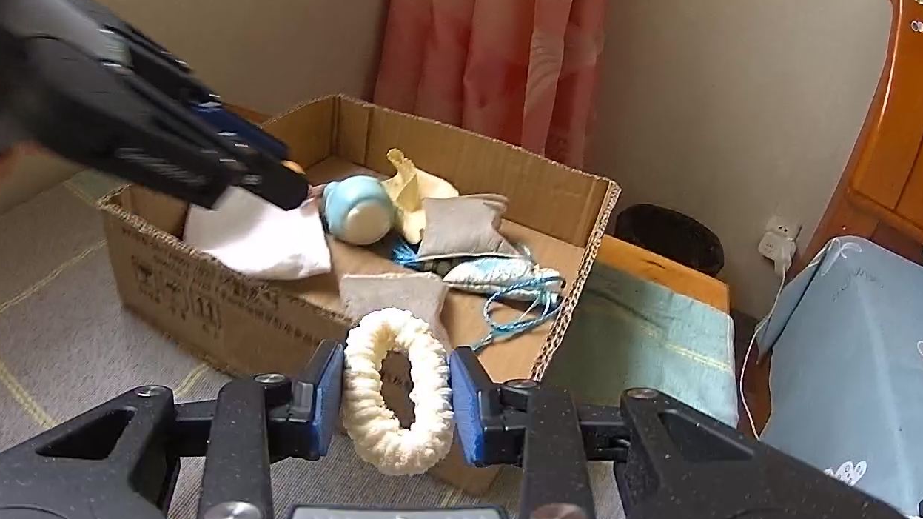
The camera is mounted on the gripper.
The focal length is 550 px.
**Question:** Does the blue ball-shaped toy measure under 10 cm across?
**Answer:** Yes.

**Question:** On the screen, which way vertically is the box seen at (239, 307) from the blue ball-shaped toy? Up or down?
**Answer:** down

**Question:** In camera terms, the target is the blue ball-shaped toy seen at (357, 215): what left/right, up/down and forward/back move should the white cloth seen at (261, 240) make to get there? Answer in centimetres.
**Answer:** 6.5 right, 1.7 up, 0.0 forward

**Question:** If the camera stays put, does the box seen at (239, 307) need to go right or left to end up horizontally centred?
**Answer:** right

